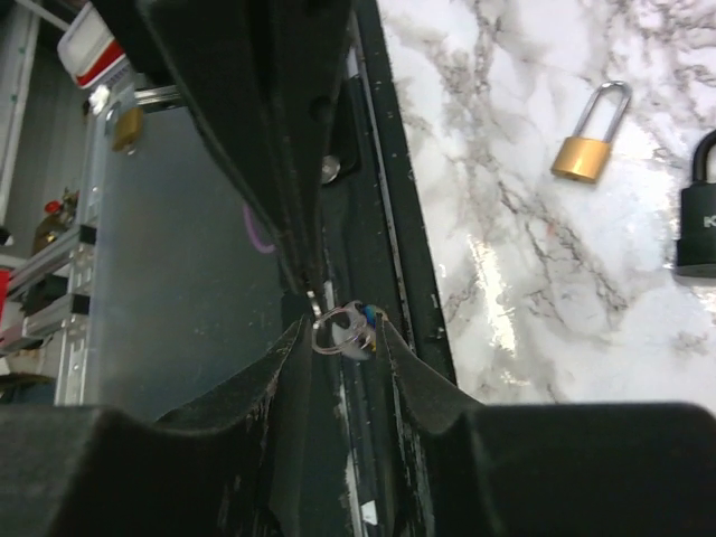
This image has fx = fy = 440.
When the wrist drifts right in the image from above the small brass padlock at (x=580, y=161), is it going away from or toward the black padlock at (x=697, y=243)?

toward

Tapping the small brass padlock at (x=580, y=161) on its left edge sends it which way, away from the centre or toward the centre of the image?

away from the centre

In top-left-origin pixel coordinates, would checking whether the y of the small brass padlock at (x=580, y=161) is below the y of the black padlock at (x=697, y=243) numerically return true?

yes

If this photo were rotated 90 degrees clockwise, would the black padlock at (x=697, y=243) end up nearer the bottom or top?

bottom

